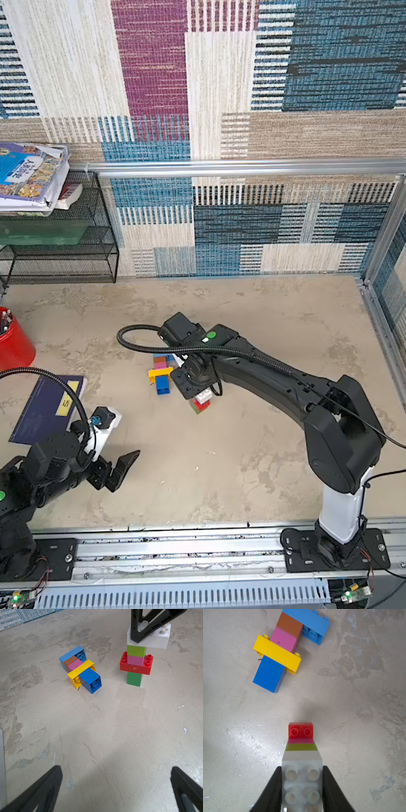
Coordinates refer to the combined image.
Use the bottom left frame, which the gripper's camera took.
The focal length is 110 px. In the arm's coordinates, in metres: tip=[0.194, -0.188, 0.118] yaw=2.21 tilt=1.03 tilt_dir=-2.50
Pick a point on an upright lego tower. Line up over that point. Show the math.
Upright lego tower: pixel (134, 665)
Where the gripper would land: (118, 776)
Offset right in the image ≈ 0.033 m
Offset up in the image ≈ 0.175 m
Image right, in the arm's axes = (cos(yaw), sin(yaw)) = (cos(2.21), sin(2.21)) = (-0.597, 0.803)
Image up, in the arm's axes = (-sin(yaw), cos(yaw)) = (-0.803, -0.597)
Move = offset right * image right + offset up * image up = 0.033 * (-0.597, 0.803) + 0.175 * (-0.803, -0.597) = (-0.160, -0.078) m
Target = tip + move = (0.194, -0.188) + (-0.160, -0.078) = (0.034, -0.266) m
Length of the move = sqrt((-0.160)^2 + (-0.078)^2) = 0.178 m
Lined up to begin with (within 0.02 m)? 0.178 >= 0.02, so no
